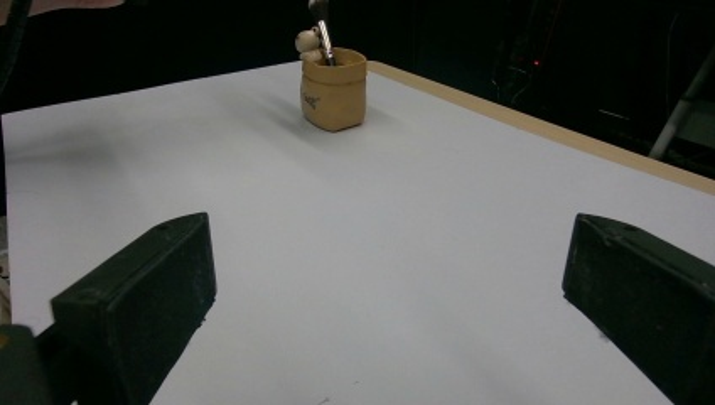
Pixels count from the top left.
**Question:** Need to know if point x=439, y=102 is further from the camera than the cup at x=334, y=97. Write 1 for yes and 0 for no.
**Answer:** 1

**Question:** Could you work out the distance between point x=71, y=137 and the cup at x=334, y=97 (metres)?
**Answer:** My estimate is 0.302 m.

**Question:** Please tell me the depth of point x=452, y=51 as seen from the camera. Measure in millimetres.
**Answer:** Roughly 1625 mm.

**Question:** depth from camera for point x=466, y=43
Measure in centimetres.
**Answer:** The camera is 161.9 cm from point x=466, y=43.

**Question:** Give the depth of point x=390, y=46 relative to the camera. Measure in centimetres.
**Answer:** About 154.2 cm.

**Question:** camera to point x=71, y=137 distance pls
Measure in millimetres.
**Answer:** The depth is 412 mm.

